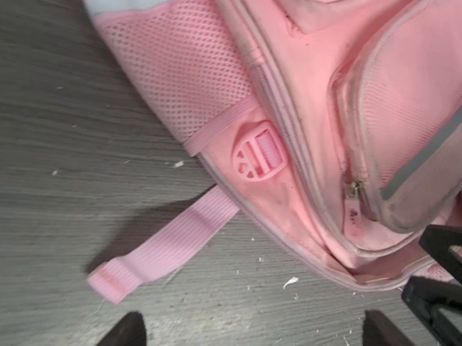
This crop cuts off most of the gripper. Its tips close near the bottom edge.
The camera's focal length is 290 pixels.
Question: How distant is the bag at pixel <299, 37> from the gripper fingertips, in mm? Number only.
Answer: 145

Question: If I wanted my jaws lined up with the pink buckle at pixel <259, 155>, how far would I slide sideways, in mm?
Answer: 10 to the right

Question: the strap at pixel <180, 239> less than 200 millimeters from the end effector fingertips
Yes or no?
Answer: yes

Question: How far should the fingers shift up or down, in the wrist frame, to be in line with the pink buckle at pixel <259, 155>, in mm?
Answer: 2 up

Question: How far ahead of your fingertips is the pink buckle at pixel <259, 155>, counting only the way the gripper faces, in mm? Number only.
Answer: 123

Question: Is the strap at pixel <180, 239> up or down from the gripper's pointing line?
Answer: down

